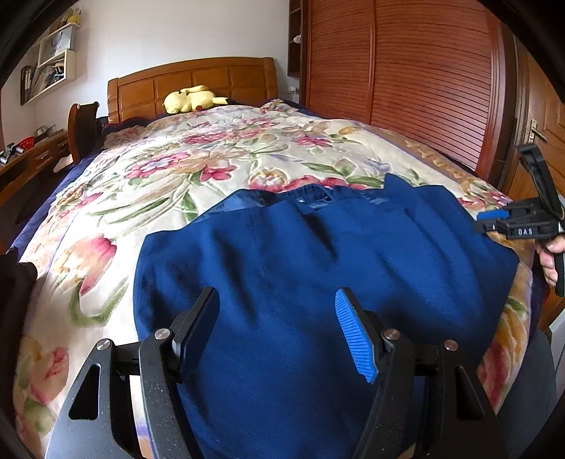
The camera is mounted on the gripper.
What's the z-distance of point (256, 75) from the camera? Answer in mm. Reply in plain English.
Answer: From the viewpoint of this photo, point (256, 75) is 1390 mm away.
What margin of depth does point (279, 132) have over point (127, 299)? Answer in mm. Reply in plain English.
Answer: Measured from the camera, point (279, 132) sits behind point (127, 299) by 558 mm.
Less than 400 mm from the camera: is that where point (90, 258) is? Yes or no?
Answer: Yes.
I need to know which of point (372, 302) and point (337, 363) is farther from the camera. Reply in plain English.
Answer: Between point (337, 363) and point (372, 302), the one that lies farther from the camera is point (372, 302).
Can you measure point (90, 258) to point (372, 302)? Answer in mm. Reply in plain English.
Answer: The straight-line distance between point (90, 258) and point (372, 302) is 365 mm.
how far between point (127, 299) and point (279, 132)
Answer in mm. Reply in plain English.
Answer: Going straight from point (127, 299) to point (279, 132) covers 743 mm.
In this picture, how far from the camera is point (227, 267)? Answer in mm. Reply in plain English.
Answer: Point (227, 267) lies at roughly 205 mm from the camera.
